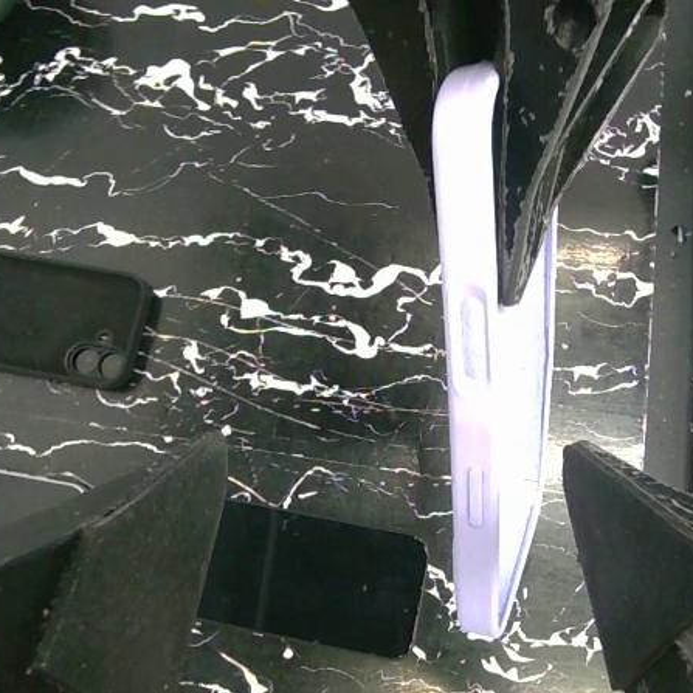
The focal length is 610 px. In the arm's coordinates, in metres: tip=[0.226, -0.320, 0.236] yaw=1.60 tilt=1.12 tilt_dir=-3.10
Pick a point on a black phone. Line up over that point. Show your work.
Black phone: at (330, 582)
Where the gripper would land: (408, 502)
Gap right in the image ≈ -0.044 m
Gap up in the image ≈ -0.047 m
Image right, in the arm's axes = (cos(yaw), sin(yaw)) = (cos(1.60), sin(1.60)) = (-0.029, 1.000)
Image up, in the arm's axes = (-sin(yaw), cos(yaw)) = (-1.000, -0.029)
Move = gap right × image right + gap up × image up = -0.044 × (-0.029, 1.000) + (-0.047) × (-1.000, -0.029) = (0.048, -0.043) m
Target = tip + move = (0.226, -0.320) + (0.048, -0.043) = (0.274, -0.363) m
Distance to move = √(0.048² + (-0.043)²) = 0.064 m
Lined up before moving (within 0.02 m)? 0.064 ≥ 0.02, so no
